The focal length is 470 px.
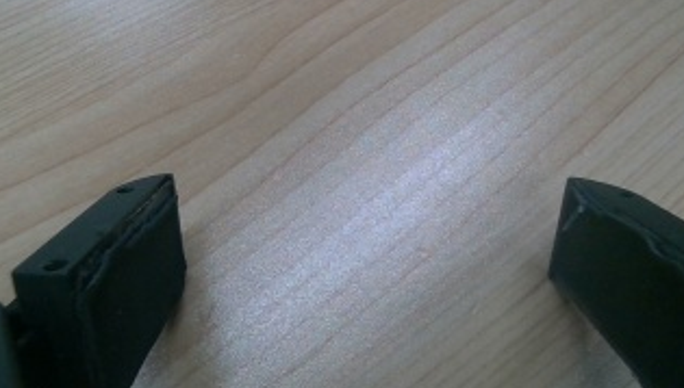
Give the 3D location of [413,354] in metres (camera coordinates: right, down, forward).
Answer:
(0.015, 0.034, 0.099)

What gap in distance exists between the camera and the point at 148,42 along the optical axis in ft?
0.435

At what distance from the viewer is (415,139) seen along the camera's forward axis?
0.122m

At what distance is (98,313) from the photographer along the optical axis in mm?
68

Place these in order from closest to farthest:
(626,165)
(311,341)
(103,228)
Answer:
(103,228) → (311,341) → (626,165)

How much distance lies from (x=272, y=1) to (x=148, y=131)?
0.054 meters

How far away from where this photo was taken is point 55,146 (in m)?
0.117

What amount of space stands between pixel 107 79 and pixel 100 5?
0.028 metres

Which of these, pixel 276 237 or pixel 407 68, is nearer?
pixel 276 237

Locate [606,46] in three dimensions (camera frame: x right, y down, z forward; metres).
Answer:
(0.077, -0.043, 0.138)

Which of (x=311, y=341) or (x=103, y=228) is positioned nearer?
(x=103, y=228)

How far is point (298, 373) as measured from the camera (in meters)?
0.097

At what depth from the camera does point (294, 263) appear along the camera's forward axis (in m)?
0.107

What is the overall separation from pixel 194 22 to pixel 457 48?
2.97 inches

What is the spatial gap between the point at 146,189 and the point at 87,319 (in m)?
0.028

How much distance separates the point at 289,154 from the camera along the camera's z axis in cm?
11.9

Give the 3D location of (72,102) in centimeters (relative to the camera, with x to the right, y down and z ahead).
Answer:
(-7.1, -2.4, 12.3)

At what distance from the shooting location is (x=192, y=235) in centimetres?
10.9

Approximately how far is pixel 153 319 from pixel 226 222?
3.2 centimetres

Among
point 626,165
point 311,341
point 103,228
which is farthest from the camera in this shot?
point 626,165

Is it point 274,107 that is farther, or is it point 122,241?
point 274,107

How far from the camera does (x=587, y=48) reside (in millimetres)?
137

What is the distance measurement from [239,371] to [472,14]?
11.7 centimetres
